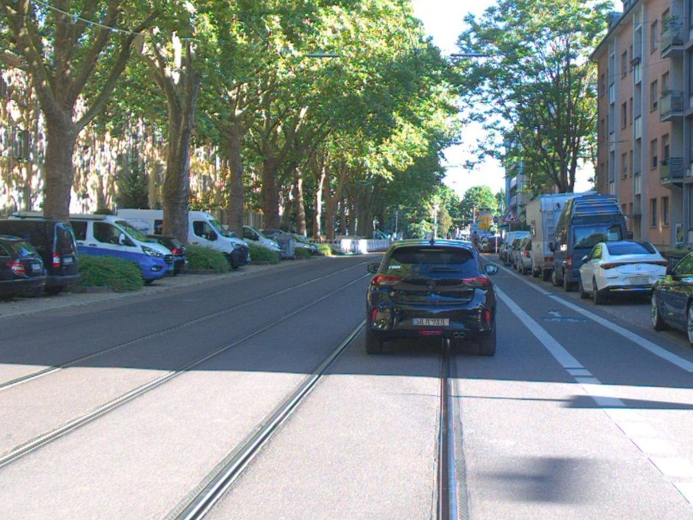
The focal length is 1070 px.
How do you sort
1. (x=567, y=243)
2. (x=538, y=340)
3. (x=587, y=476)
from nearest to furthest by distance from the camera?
(x=587, y=476) → (x=538, y=340) → (x=567, y=243)

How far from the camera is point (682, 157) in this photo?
46.0 metres

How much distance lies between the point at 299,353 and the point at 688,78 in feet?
120

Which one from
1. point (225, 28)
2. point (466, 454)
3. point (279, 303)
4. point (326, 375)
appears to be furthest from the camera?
point (225, 28)

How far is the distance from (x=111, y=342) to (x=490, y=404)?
7.45 metres

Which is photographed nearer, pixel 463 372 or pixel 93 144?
pixel 463 372

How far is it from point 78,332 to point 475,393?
8.79 metres

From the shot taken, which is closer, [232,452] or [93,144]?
[232,452]

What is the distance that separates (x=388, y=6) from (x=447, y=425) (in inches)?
1865

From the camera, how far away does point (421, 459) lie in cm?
736

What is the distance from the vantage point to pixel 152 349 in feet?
48.2

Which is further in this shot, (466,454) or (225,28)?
(225,28)

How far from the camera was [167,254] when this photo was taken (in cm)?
3347

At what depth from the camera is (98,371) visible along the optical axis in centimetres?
1247

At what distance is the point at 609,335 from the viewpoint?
16645 mm

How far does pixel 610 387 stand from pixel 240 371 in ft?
13.5

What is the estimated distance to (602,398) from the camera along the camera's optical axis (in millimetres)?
10053

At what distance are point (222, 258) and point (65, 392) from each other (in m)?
32.7

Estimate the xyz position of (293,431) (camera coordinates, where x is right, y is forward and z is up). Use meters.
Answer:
(-0.40, 8.51, -1.28)

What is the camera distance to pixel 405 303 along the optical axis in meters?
13.0

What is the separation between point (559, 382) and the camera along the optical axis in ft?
36.8

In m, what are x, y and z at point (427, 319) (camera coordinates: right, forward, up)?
(0.98, 12.95, -0.69)

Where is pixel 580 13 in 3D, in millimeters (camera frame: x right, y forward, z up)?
(15353, 68788, 15498)
